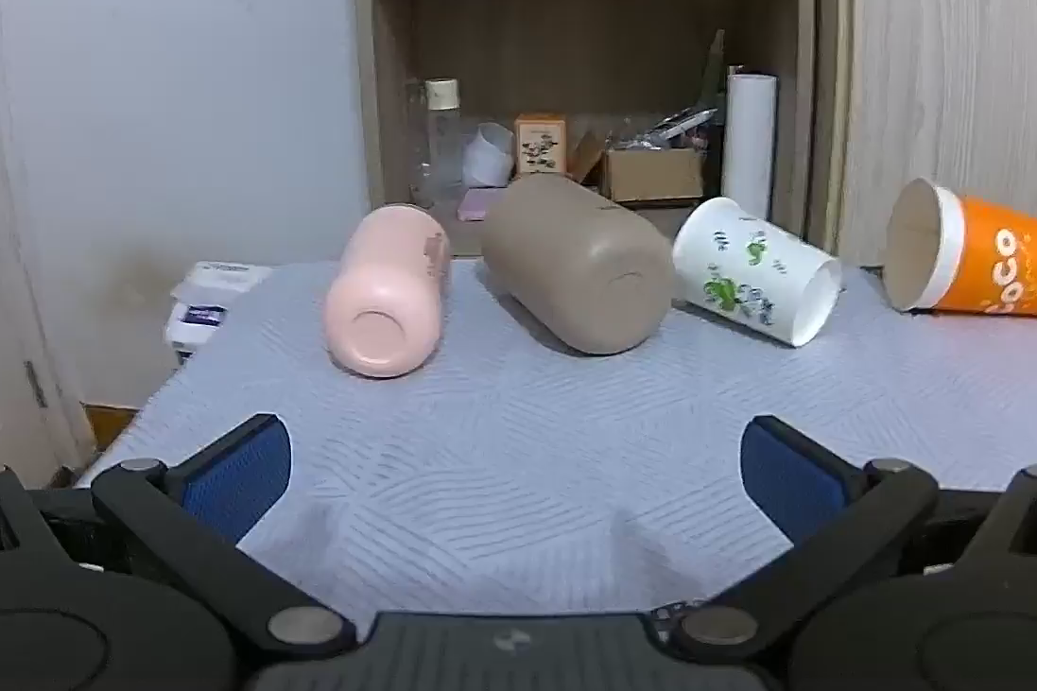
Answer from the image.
Which direction, right or left, would a robot push the pink cup near x=386, y=293 to get it to the orange paper cup near x=959, y=255?
(A) left
(B) right
B
I need to know whether the pink cup near x=386, y=293 is too wide for fingers that open to 3 centimeters. Is it?
(A) No
(B) Yes
B
